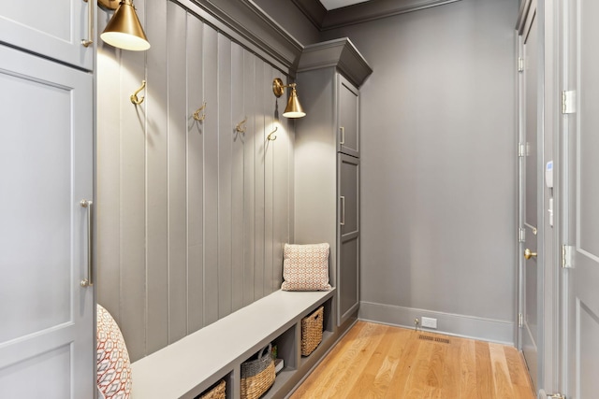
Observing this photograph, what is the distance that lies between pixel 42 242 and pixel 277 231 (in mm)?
1905

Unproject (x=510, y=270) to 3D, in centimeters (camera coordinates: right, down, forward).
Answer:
(168, 57, 290)

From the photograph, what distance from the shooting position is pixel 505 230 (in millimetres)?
2910

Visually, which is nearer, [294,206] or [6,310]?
[6,310]

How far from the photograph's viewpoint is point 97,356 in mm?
1193

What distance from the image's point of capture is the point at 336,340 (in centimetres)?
291

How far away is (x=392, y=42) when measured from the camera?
3262mm

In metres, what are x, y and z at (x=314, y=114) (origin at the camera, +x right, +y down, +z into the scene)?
(0.13, -0.69, 2.97)

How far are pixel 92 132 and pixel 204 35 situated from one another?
3.96 feet

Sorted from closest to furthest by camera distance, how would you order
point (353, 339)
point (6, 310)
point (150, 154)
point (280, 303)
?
point (6, 310), point (150, 154), point (280, 303), point (353, 339)

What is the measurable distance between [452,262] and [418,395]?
1.26 meters

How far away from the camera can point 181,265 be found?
1.87 meters

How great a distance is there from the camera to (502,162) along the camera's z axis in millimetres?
2916

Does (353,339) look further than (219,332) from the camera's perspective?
Yes

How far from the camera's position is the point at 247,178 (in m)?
2.41

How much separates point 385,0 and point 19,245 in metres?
3.32

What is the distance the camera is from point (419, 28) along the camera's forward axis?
317cm

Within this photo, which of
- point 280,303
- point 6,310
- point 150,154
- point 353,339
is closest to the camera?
point 6,310

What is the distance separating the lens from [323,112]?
294 cm

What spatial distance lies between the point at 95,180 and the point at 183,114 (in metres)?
0.89

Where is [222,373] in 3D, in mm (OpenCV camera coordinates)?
(-342, 771, 1612)

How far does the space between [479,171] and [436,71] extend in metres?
0.93

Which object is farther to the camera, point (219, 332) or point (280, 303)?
point (280, 303)
